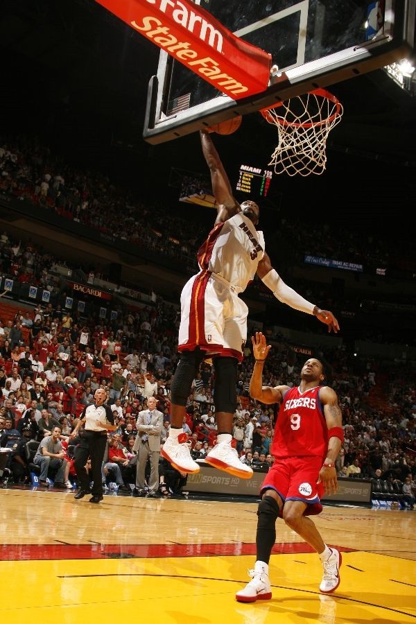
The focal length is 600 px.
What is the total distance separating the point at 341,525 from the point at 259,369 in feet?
22.4

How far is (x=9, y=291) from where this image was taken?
731 inches

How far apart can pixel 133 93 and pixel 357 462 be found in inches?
640

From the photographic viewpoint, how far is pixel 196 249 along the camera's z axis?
95.3ft

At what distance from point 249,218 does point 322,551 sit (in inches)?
105

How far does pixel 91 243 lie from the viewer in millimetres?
24891

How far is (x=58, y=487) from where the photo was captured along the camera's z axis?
11.2m

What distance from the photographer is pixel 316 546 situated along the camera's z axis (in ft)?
15.7

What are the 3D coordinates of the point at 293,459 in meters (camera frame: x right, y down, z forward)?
(0.70, 1.20, 4.89)

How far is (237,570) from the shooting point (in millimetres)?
5039

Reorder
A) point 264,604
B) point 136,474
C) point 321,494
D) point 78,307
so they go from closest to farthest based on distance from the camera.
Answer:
1. point 264,604
2. point 321,494
3. point 136,474
4. point 78,307

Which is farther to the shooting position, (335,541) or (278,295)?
(335,541)

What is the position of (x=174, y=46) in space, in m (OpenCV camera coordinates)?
(-0.21, -1.68, 3.79)

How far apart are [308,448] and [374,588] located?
128cm

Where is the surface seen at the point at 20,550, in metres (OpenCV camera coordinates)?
(-1.48, 1.87, 4.72)

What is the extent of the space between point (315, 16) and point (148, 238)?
73.6ft

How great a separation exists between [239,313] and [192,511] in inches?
251

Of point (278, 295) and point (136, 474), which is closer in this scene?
point (278, 295)

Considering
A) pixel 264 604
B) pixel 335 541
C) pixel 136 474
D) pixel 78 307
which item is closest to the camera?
pixel 264 604

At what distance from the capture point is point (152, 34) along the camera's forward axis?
3.71 meters

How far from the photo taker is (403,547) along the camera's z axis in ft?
26.9

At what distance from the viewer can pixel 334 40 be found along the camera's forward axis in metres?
3.92

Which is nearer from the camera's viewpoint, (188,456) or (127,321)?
(188,456)
